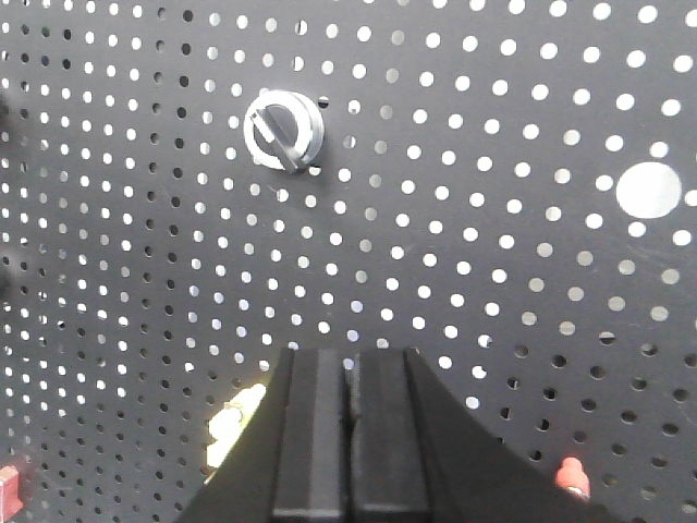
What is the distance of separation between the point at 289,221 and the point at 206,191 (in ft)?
0.167

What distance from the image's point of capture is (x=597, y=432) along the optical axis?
24.7 centimetres

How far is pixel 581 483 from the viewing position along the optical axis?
9.60 inches

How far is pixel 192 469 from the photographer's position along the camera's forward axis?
1.107ft

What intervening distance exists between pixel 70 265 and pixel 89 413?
10.1cm

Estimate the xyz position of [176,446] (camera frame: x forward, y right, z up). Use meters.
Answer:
(0.338, -0.105, -0.126)

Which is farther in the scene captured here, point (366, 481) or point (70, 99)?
point (70, 99)

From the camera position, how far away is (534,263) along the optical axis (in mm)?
244

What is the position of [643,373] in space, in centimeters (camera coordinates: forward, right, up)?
(23.6, 12.9, -5.6)

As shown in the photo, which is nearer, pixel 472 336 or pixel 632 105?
pixel 632 105

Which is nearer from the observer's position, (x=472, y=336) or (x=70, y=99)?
(x=472, y=336)

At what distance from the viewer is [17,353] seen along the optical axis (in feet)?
1.235

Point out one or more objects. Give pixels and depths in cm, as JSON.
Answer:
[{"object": "rotary knob", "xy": [282, 130], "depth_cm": 26.4}]

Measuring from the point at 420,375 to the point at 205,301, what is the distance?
230 millimetres

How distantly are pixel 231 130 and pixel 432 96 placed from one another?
0.107m

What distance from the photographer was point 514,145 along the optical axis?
0.237 m

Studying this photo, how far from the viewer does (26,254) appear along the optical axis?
0.354 meters

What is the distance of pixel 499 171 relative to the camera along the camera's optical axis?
241mm
